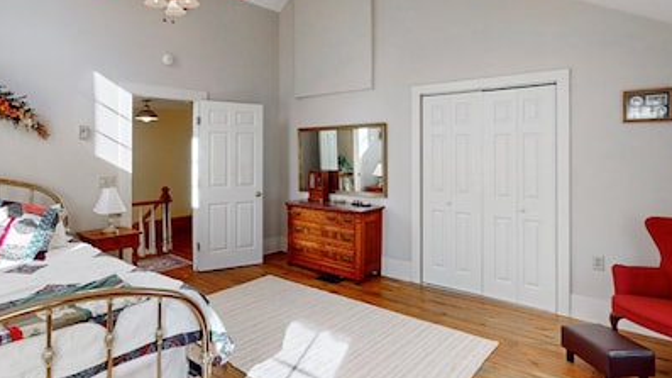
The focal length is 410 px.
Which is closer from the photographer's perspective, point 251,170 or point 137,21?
point 137,21

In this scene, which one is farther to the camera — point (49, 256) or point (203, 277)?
point (203, 277)

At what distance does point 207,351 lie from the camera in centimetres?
228

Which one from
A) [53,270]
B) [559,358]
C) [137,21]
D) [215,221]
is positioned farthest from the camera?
[215,221]

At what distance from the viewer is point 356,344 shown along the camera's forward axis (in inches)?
132

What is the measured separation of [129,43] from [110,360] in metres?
3.53

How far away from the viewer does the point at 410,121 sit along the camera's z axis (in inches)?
191

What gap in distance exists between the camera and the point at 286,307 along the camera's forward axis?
158 inches

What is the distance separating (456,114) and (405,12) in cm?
135

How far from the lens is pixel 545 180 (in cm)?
416

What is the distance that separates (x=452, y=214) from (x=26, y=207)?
13.6ft

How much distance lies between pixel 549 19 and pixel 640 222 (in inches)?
75.9

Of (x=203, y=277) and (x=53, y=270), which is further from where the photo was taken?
(x=203, y=277)

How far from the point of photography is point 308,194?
5.64 metres

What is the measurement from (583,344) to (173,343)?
266cm

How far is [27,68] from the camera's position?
11.2 feet

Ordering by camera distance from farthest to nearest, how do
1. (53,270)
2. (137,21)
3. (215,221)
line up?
(215,221) > (137,21) > (53,270)

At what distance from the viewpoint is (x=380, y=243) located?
5181mm

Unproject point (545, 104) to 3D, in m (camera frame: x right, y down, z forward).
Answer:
(1.93, -0.83, 4.10)

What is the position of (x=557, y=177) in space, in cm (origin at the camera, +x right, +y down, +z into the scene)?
(199, -14, 408)

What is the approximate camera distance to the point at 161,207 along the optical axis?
19.9 feet

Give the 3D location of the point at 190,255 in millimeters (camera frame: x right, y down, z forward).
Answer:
(-2171, 949, 5787)

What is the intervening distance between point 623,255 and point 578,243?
0.32 metres
